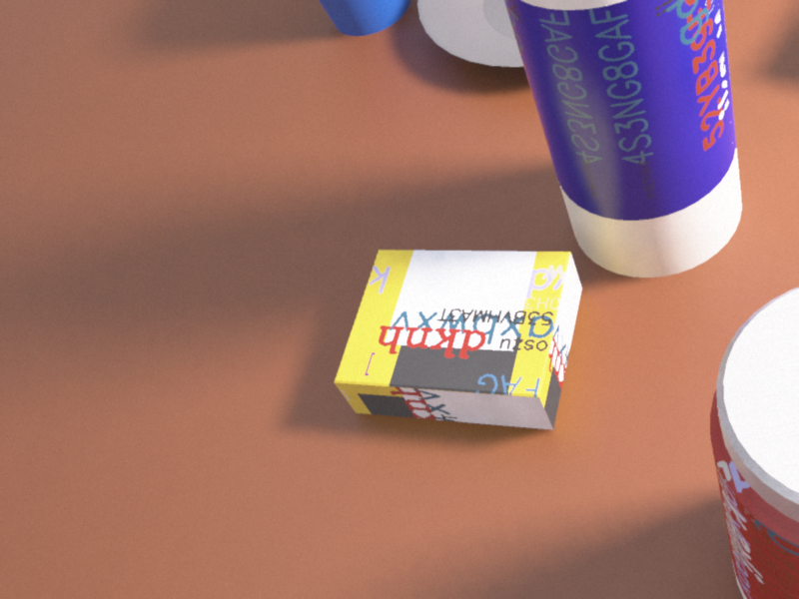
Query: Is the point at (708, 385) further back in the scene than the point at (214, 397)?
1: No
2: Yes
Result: 1
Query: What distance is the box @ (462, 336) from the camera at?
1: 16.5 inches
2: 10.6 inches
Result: 1
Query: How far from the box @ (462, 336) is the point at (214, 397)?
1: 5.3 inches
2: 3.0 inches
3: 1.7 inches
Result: 1
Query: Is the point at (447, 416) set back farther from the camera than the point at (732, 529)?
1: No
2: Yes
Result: 2
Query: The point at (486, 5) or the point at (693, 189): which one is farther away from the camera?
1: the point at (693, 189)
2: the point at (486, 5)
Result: 2
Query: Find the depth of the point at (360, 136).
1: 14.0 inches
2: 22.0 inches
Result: 2
